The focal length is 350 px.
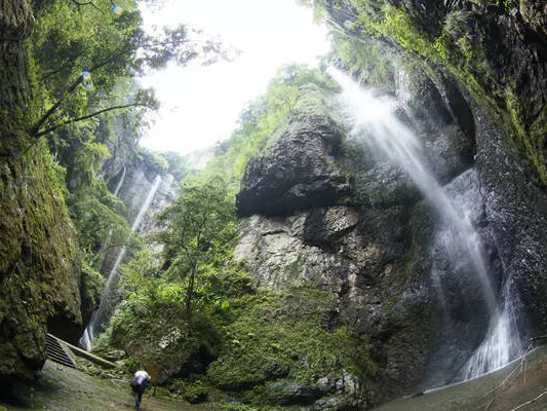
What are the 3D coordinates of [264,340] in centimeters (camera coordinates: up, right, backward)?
(-431, -29, -1111)

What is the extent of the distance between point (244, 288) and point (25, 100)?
969 centimetres

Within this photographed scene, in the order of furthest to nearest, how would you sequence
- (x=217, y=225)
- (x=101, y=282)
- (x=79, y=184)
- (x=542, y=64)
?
(x=79, y=184) > (x=101, y=282) > (x=217, y=225) > (x=542, y=64)

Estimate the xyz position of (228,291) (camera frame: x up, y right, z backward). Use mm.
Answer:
(-3365, -1767, -13666)

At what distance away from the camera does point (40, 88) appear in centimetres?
714

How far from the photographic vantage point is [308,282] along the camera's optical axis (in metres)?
13.6

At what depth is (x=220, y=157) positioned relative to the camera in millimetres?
27357

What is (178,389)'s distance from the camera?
30.4ft

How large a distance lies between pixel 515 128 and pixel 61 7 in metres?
11.0

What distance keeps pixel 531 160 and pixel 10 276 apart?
10069mm

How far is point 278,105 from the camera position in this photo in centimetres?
2218

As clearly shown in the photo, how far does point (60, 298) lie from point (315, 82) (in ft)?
76.3

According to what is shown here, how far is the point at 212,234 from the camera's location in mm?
12453

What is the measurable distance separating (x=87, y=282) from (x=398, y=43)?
1579cm

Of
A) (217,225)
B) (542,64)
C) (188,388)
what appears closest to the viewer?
(542,64)

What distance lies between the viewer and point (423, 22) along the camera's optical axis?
9.68 meters

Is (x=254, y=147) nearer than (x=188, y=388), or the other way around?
(x=188, y=388)

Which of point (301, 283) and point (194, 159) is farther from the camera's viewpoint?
point (194, 159)

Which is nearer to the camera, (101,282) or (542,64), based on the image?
(542,64)

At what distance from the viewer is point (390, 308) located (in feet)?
38.7

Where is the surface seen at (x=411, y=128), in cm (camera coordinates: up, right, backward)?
(358, 645, -1618)

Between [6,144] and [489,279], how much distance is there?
481 inches

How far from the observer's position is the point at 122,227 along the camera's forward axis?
1897cm
